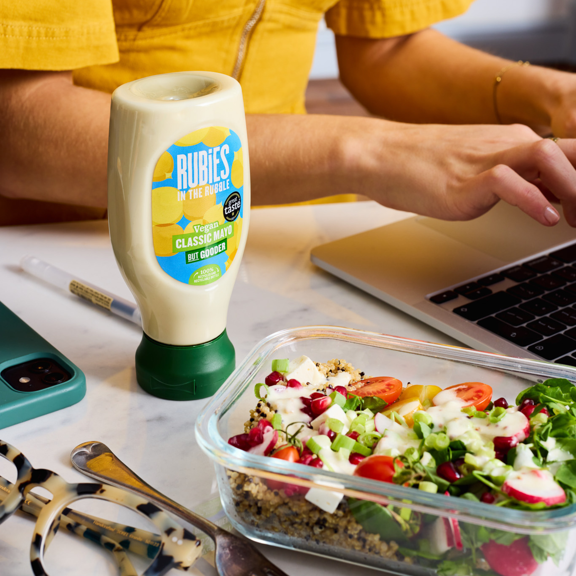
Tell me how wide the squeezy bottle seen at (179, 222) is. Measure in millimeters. About 68 mm across.
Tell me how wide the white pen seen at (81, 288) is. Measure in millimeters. About 9 mm across.
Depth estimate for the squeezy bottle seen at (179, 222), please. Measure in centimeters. That's 47.5 cm.
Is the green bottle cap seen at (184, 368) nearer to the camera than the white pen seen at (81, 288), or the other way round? The green bottle cap, it seems.
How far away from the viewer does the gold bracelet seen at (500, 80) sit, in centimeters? Close to 87.5 cm.
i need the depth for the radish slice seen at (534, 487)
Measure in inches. About 16.0 in from the camera.
